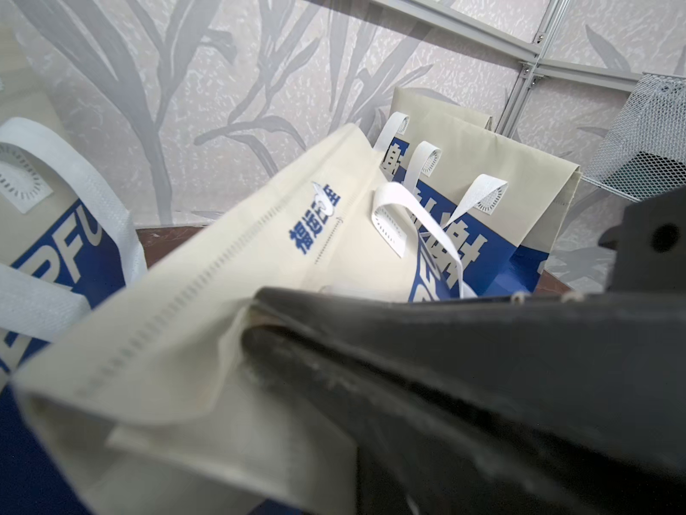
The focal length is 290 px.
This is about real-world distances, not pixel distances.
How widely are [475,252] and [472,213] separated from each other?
1.62 inches

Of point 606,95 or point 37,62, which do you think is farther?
point 606,95

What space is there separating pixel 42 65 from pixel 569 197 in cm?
61.8

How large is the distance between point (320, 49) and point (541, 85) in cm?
57.8

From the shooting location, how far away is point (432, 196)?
0.336 m

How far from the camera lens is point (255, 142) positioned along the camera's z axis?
54.3cm

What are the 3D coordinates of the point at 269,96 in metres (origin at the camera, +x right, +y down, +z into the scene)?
(-0.127, -0.263, 0.512)

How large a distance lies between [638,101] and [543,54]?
27.9cm

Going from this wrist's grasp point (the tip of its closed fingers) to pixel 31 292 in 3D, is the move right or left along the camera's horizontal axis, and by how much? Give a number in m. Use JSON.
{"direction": "left", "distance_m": 0.135}

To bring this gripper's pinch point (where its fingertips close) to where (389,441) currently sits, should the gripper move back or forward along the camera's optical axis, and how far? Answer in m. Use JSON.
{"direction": "back", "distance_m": 0.049}

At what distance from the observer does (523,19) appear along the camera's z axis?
0.638m

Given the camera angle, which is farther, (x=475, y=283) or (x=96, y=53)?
(x=96, y=53)

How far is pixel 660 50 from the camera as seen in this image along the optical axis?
1.691ft

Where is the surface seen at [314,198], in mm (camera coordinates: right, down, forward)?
(-12, -24, 127)

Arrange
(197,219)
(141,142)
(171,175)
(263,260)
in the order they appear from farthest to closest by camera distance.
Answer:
(197,219), (171,175), (141,142), (263,260)

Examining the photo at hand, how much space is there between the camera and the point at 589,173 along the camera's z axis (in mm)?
544

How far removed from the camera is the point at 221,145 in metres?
0.521

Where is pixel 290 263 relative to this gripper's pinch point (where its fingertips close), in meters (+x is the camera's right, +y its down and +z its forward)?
(-0.024, -0.048, 0.005)

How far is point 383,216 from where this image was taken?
0.545ft

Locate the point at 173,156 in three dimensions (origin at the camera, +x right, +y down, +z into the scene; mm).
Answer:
(-282, -157, 497)

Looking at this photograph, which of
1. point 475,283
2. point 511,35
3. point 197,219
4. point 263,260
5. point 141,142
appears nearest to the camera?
point 263,260

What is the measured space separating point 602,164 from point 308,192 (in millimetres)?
671

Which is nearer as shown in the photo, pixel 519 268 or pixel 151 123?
pixel 519 268

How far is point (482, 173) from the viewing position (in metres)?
0.288

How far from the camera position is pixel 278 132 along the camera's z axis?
55.0cm

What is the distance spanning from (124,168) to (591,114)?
3.056 feet

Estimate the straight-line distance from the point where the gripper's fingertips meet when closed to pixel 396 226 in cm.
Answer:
10.8
